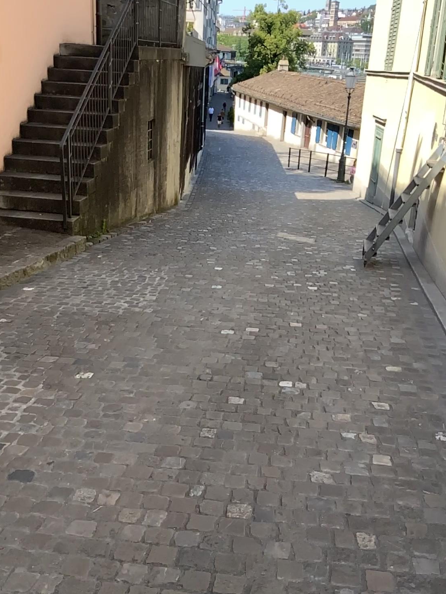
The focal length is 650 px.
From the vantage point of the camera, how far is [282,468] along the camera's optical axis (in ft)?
9.20

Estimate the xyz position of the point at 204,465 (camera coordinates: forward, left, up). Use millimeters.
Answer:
(2806, 81, -718)

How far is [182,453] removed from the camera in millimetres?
2902

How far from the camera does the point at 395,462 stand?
2.89 meters

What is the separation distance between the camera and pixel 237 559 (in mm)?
2209

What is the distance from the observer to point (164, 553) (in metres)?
2.23

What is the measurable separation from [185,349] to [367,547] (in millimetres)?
2150

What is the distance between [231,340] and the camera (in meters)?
4.44

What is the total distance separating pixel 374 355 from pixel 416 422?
38.6 inches

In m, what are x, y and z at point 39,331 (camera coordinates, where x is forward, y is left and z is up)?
(4.48, 1.26, -0.24)

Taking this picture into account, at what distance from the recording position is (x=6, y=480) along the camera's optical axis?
2641 mm

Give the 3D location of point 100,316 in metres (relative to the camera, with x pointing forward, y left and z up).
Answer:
(4.87, 0.92, -0.15)

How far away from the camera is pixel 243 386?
3.67 meters

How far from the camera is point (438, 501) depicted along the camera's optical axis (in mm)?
2587

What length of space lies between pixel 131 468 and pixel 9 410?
0.85 metres

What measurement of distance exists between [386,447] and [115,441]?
4.08 feet
